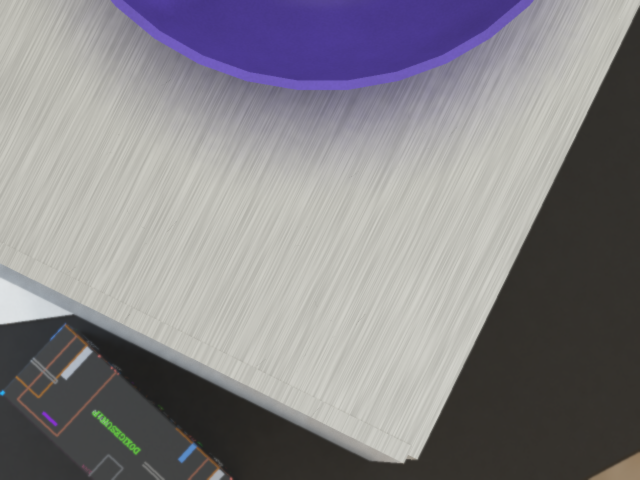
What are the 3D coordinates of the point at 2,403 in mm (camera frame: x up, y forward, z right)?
(-89, 1407, -173)

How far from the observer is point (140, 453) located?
1330 mm

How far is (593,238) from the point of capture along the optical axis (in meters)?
1.415

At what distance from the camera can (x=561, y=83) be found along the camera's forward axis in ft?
2.851

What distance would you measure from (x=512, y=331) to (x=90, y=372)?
237 millimetres

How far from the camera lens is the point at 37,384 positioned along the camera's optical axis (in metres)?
1.333

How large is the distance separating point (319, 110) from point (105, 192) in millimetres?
77

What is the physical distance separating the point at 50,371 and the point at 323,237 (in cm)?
49.5

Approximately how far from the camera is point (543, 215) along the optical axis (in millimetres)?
1416

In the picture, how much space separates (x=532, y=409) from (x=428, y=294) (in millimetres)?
555

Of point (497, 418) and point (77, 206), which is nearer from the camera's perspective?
point (77, 206)

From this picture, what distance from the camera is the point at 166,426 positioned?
133.2 cm

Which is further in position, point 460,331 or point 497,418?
point 497,418

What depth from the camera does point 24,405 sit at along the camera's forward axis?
1.332 m

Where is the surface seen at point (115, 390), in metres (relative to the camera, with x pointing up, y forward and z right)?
(-0.078, 1.333, -0.106)

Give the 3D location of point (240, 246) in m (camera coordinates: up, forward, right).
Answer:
(-0.002, 0.864, -0.027)

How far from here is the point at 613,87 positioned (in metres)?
1.422

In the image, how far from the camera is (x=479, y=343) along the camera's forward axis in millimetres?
1410

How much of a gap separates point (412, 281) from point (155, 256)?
0.283ft

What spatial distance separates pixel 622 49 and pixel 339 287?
23.46 inches
